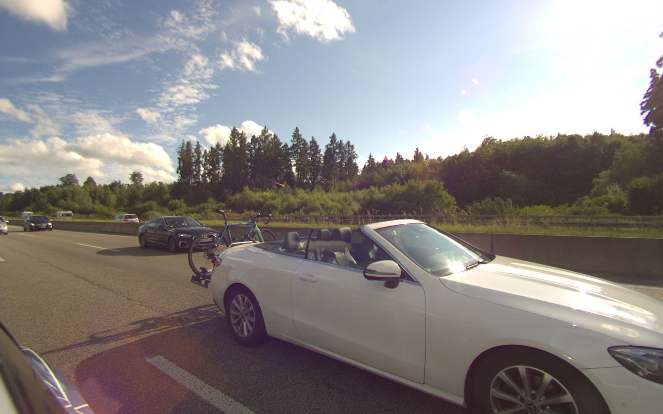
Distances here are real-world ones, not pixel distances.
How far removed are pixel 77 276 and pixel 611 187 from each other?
72.3m

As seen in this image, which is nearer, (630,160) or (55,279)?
(55,279)

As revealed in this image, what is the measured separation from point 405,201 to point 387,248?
33.3 meters

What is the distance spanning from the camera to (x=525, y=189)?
79230 millimetres

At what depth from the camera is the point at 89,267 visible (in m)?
10.1

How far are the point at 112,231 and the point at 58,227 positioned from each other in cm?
1856

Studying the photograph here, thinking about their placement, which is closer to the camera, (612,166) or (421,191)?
(421,191)

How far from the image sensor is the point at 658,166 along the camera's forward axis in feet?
201

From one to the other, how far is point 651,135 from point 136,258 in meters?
94.4

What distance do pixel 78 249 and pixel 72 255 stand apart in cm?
258

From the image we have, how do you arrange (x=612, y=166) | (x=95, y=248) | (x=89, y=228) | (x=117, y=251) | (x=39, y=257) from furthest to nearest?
1. (x=612, y=166)
2. (x=89, y=228)
3. (x=95, y=248)
4. (x=117, y=251)
5. (x=39, y=257)

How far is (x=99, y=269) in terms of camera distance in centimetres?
959

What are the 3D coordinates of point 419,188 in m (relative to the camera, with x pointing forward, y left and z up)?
(36.17, -9.72, 1.80)

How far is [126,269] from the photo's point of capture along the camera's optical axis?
963 cm

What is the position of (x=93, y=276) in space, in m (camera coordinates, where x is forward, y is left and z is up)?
(8.70, 5.89, -1.72)

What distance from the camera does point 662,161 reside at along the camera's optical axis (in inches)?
2377

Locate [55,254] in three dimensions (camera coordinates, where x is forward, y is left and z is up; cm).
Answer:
(1364, 1074, -189)

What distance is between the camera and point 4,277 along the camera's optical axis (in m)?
8.50

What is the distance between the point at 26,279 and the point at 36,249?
960cm

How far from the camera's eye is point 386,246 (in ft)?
14.7

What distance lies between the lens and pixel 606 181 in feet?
227

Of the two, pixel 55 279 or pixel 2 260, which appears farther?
pixel 2 260

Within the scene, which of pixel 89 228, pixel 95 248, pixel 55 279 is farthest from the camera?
pixel 89 228
